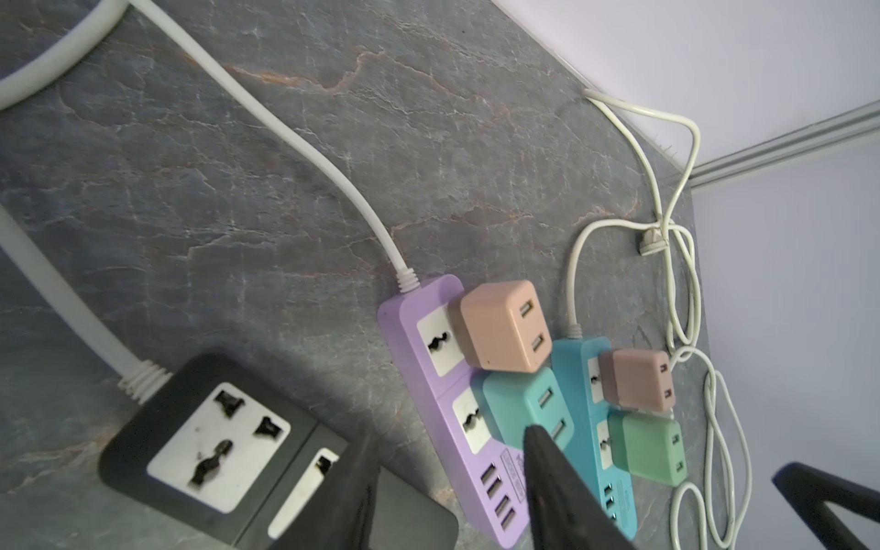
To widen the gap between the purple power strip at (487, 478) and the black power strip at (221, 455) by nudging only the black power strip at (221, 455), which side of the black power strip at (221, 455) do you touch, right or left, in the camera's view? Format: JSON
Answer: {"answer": "right"}
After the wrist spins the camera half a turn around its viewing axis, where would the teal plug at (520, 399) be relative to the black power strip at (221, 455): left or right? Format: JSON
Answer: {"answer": "left"}
